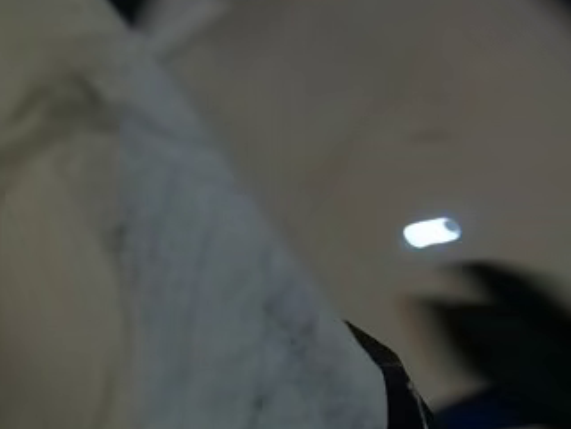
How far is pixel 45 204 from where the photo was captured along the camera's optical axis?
65 millimetres

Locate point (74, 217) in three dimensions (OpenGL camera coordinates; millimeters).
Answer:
(-20, 0, -67)

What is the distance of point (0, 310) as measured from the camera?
0.193ft

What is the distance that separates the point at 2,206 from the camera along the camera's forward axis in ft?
0.203

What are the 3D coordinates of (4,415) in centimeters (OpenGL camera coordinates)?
(-2.3, -1.7, -5.7)

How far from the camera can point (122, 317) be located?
0.068 metres

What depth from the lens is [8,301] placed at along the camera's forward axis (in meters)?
0.059

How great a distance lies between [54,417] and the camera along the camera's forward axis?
6.0cm

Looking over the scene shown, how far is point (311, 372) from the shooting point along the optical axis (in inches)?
2.69

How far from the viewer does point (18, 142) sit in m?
0.065

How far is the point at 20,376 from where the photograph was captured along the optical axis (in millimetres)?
58
